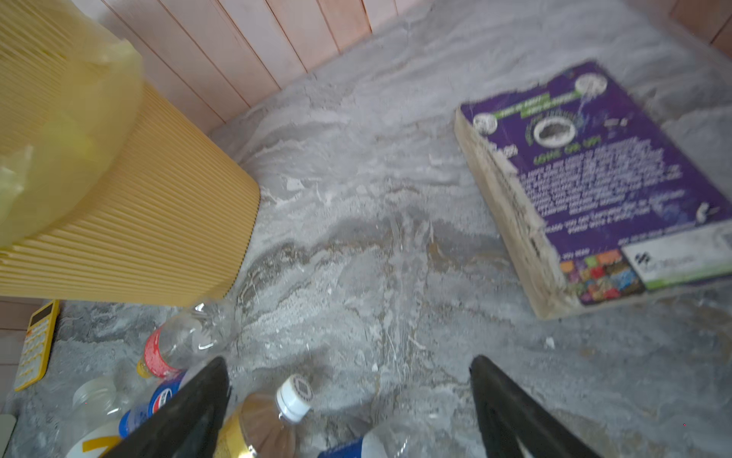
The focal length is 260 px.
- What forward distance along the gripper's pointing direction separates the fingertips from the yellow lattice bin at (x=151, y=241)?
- ~16.0 centimeters
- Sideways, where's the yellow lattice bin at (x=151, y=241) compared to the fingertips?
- 19.1 centimeters left
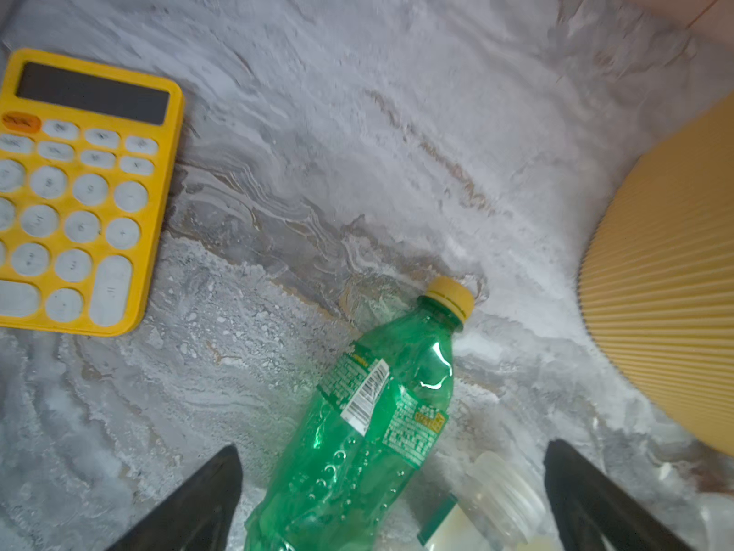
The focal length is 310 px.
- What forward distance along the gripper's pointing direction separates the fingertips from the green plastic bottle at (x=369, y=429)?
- ~4.7 centimeters
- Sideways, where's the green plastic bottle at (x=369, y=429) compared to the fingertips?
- 1.0 centimeters left
